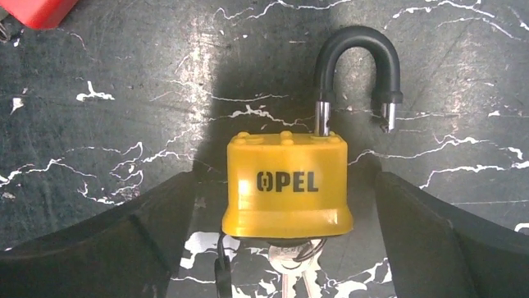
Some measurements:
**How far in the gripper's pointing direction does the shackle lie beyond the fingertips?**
approximately 3.3cm

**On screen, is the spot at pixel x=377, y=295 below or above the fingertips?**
below

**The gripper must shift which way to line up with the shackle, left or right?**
right

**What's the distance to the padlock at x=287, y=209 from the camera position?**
approximately 12.7cm

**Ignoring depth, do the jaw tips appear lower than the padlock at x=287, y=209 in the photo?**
no

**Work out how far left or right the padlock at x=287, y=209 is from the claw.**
right by 0.1cm

